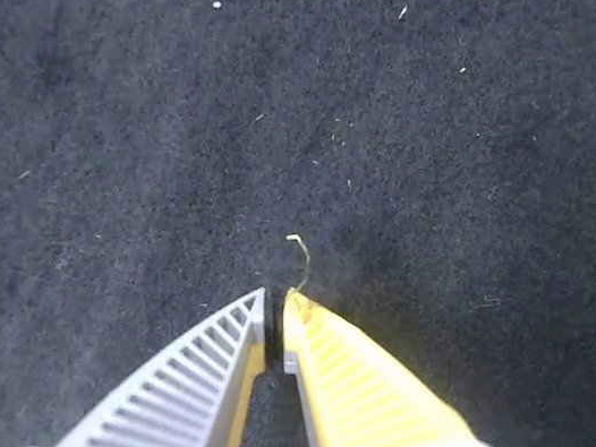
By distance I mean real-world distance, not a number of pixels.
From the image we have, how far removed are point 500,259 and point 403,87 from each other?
55 millimetres

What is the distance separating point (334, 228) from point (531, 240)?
0.054 metres

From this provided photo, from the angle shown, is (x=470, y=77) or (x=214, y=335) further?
(x=470, y=77)

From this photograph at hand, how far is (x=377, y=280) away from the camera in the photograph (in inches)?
5.57

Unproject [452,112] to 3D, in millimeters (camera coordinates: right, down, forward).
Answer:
(44, -31, 145)

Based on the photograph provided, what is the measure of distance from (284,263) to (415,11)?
81 millimetres

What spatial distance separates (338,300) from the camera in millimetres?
141

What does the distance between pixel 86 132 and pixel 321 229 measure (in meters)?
0.073

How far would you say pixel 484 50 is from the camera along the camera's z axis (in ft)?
0.482

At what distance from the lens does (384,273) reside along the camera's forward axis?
142 mm

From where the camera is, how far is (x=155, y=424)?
8.5 cm

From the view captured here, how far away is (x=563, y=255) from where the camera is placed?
0.462ft

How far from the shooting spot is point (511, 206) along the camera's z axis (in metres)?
0.142

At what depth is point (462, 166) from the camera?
14.4 cm

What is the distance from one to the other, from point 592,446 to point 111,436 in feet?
0.402

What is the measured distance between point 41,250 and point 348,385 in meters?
0.097

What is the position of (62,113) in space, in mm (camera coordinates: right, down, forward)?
(-68, -32, 148)

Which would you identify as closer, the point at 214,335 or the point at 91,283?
the point at 214,335

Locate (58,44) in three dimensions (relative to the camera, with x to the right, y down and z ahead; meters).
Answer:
(-0.070, -0.052, 0.150)

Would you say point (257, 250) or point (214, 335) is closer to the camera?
point (214, 335)

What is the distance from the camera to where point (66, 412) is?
0.443 feet
